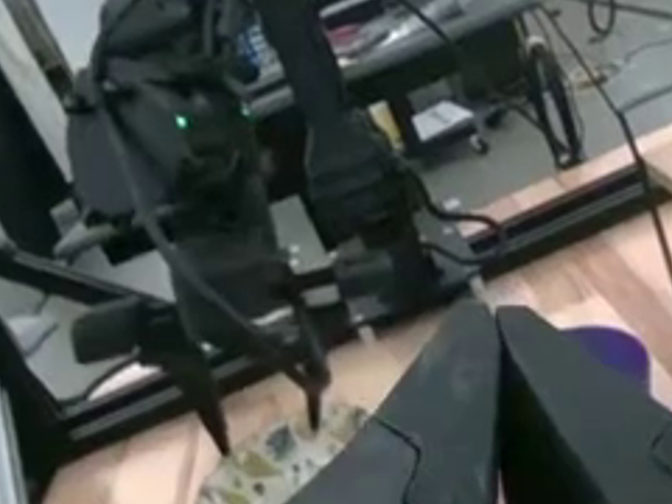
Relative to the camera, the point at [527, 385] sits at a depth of 0.085 meters.
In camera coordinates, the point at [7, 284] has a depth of 0.792 meters.
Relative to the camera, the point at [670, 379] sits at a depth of 0.574 meters.
